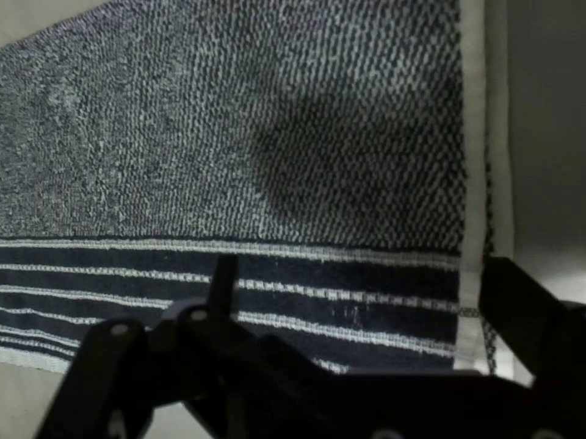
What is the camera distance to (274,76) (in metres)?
0.200

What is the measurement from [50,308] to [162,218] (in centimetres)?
15.5

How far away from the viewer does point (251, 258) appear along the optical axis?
23.7 centimetres

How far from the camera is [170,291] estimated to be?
0.898ft

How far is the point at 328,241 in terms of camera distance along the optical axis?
0.210 metres

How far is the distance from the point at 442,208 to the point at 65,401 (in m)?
0.148

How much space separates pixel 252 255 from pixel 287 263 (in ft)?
0.070

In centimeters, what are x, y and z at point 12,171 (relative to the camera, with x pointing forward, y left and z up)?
(32.2, 20.5, 3.6)

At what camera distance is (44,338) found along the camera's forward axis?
0.352 metres

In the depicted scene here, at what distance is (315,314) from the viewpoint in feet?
0.739

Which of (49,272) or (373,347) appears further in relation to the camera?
(49,272)

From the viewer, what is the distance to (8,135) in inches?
12.21

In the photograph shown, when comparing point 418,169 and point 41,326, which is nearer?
point 418,169

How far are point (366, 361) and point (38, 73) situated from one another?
0.261 meters

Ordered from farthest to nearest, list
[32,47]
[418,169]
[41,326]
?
1. [41,326]
2. [32,47]
3. [418,169]

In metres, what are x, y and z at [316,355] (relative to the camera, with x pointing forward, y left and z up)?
(0.232, -0.012, -0.070)

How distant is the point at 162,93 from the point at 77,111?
0.071 metres

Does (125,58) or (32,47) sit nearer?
(125,58)

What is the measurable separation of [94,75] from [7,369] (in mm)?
347

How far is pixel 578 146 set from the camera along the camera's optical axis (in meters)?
0.166

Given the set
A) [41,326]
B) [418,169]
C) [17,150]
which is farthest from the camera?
[41,326]

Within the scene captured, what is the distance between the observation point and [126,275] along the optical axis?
0.947ft

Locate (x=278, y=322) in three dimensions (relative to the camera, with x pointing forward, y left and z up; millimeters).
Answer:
(238, 8, -55)
